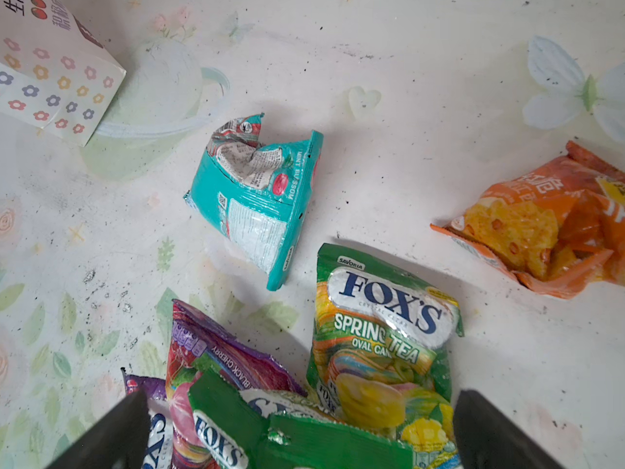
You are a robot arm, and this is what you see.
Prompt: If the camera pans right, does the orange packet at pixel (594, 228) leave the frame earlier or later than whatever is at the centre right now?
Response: later

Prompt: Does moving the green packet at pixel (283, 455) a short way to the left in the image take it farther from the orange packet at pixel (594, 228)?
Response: yes

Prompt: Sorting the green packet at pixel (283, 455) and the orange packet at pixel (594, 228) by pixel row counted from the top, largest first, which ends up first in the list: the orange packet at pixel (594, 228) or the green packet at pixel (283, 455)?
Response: the green packet

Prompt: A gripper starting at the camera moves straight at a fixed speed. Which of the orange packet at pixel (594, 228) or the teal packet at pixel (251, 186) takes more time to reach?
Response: the teal packet

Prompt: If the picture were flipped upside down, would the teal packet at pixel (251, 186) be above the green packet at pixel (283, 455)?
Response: no

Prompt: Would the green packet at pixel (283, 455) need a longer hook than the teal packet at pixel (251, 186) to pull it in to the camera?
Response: no

